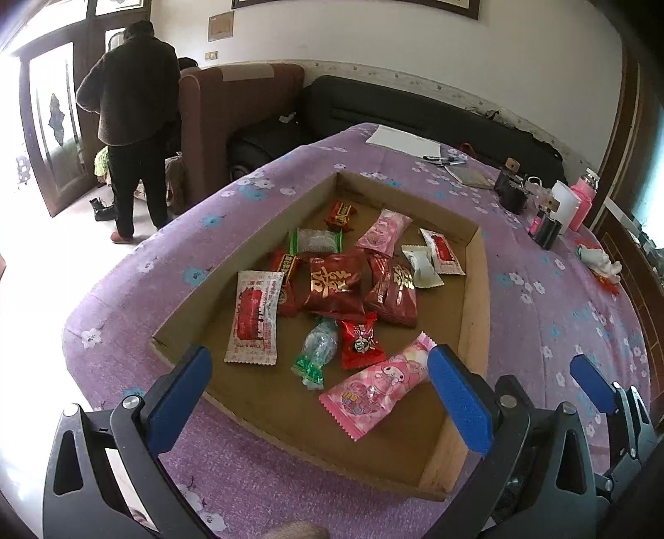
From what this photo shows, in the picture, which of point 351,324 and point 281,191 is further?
point 281,191

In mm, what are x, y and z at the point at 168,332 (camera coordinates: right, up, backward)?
(-101, -41, -145)

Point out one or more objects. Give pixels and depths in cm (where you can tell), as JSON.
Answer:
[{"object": "cartoon rabbit", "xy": [375, 392], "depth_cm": 14.8}, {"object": "clear green-tipped twist candy", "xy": [317, 350]}, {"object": "shallow brown cardboard tray", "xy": [477, 299], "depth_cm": 20.7}, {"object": "flat white-and-red sachet", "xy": [254, 317], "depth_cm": 17.4}]

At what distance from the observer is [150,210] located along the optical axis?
4.202 feet

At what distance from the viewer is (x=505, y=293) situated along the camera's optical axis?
0.813 feet

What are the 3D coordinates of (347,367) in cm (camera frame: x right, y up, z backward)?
(1.9, -6.6, -16.7)

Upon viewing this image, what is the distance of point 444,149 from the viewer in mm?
597

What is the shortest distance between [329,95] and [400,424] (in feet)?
5.746

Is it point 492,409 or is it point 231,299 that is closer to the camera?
point 492,409

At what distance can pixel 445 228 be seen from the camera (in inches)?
11.63

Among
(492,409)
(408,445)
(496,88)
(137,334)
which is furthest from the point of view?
(496,88)

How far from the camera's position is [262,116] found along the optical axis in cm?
131.3

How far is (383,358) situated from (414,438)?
6.4 centimetres

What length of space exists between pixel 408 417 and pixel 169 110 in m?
1.476

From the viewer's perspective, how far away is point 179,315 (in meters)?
0.153

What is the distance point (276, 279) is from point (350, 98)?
1609mm

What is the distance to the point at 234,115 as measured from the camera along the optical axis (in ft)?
3.771

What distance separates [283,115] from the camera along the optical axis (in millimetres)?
1418
